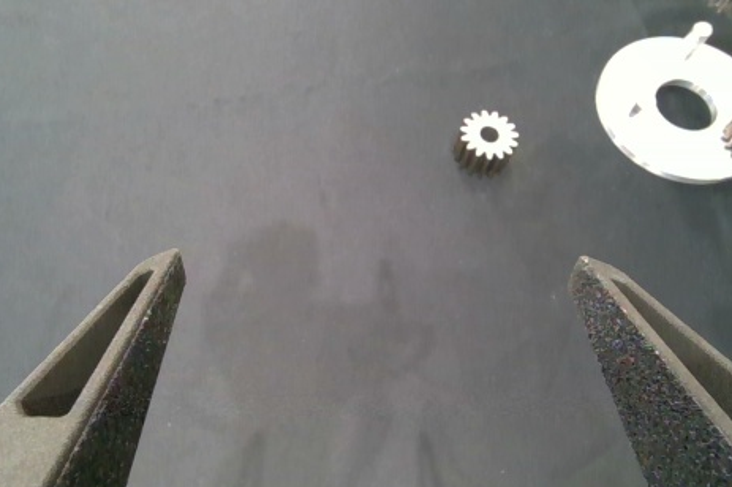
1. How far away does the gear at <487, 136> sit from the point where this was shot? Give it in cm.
39.0 centimetres
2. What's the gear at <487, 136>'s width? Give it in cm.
4.1 centimetres
